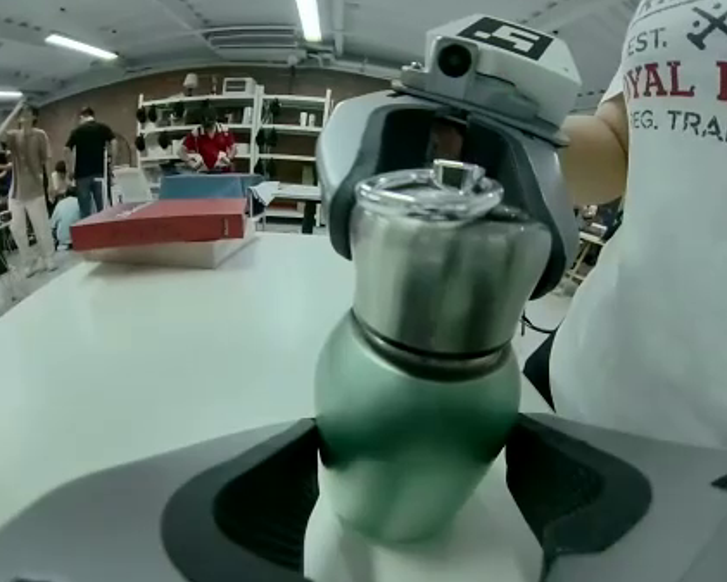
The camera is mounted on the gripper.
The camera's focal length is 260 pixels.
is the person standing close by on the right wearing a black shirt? no, their shirt is white with printed lettering
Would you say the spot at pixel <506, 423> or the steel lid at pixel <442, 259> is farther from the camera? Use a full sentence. Of the pair the spot at pixel <506, 423> and the steel lid at pixel <442, 259>, the one farther out is the spot at pixel <506, 423>.
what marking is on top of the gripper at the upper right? it has a black and white square marker on it.
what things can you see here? a bottle, grippers, a table, a red box or book, shelves and people
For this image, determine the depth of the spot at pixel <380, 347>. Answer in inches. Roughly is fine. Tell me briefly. The spot at pixel <380, 347> sits 3 inches from the camera.
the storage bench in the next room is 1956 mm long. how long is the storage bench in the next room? the storage bench is 1956 mm long.
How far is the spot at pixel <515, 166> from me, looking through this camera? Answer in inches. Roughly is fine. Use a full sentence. The distance between the camera and the spot at pixel <515, 166> comes out to 3 inches.
